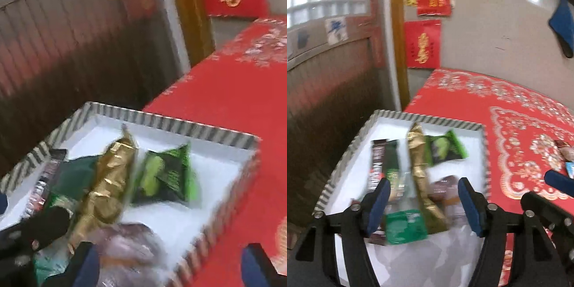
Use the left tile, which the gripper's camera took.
> Is the green snack bag at (168, 177) small enough across to fit a 7 cm opening? Write 1 for yes and 0 for no.
1
> What's the camera depth reading for the green snack bag at (168, 177)? (in cm) Digits only.
25.3
> What's the depth to the gold packet at (110, 187)? (in cm) Digits only.
25.7
